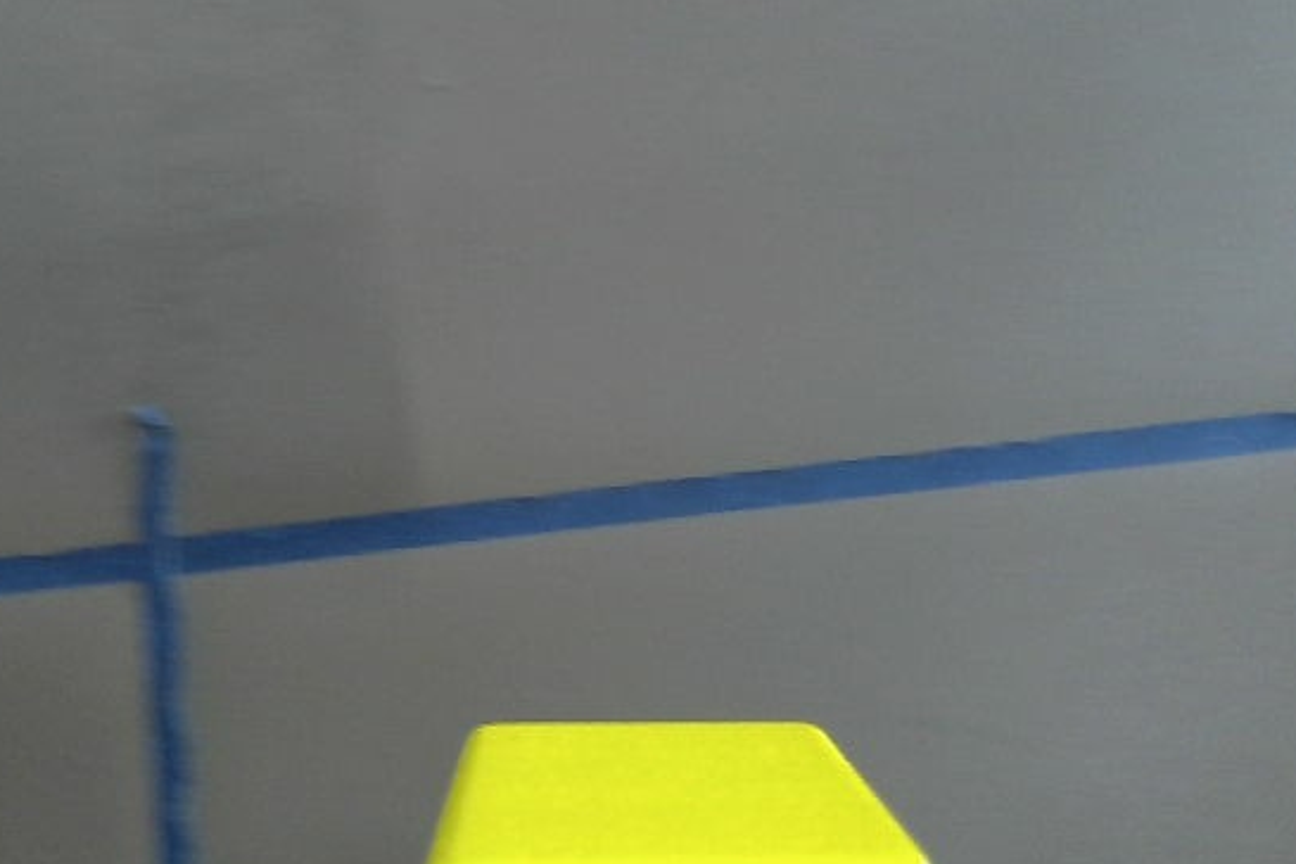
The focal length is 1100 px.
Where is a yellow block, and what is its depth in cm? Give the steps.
Position in the image: (575, 824)
Edges: (440, 826), (900, 826)
Size in the image = 900 − 440 = 460 px
Physical size ≈ 4.7 cm
Distance from the camera = focal length × physical size ÷ size in the image = 1100 × 4.7 ÷ 460 = 11.2 cm
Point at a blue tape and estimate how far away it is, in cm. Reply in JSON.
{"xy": [157, 454], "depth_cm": 26.6}
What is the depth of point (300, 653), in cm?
26.5
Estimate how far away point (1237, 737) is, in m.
0.269
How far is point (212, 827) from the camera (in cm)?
26.4
